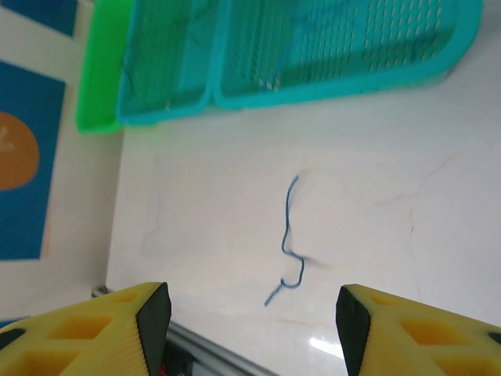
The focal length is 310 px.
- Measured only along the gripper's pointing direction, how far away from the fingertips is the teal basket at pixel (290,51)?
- About 39.2 centimeters.
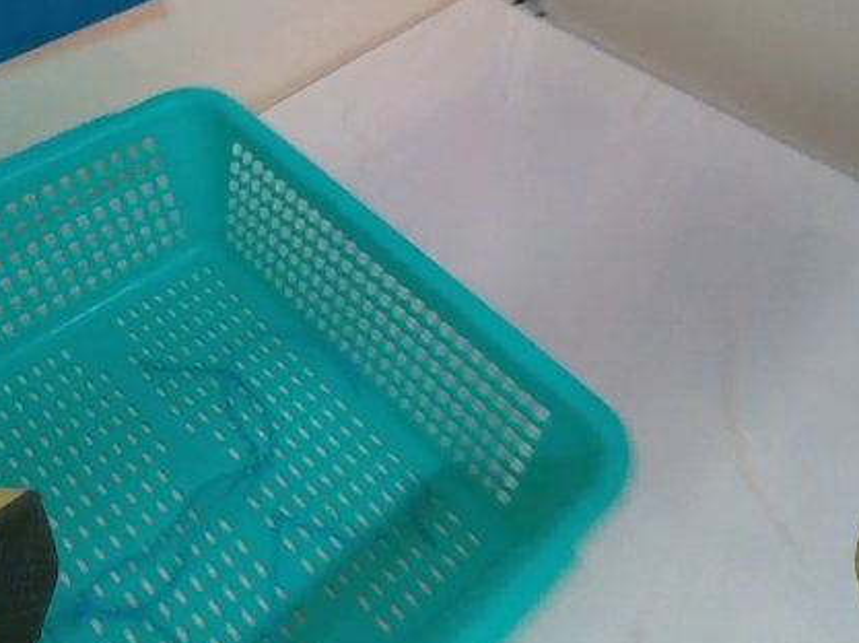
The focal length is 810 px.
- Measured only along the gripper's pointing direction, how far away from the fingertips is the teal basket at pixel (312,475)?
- About 26.4 centimeters.
